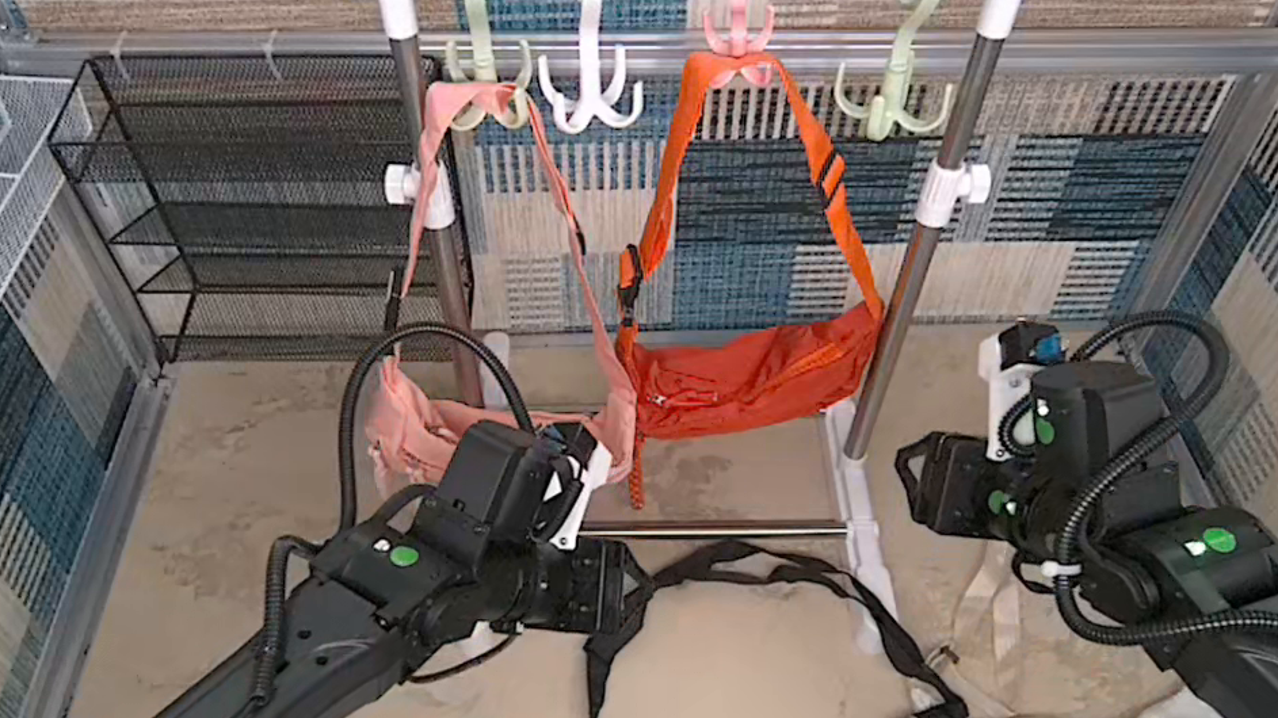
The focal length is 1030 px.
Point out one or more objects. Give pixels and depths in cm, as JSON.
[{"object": "black mesh shelf rack", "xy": [271, 178], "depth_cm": 109.2}]
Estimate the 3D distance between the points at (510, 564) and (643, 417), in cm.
33.4
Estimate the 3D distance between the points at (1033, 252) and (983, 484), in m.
0.616
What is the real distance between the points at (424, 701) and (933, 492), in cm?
50.2
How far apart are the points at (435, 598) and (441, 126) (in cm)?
33.0
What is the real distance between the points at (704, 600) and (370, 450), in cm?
35.0
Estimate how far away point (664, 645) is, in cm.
97.5
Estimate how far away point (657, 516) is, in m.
1.072
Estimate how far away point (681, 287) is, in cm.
122.4
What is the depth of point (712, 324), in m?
1.257
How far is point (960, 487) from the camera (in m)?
0.681
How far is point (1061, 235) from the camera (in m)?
1.165
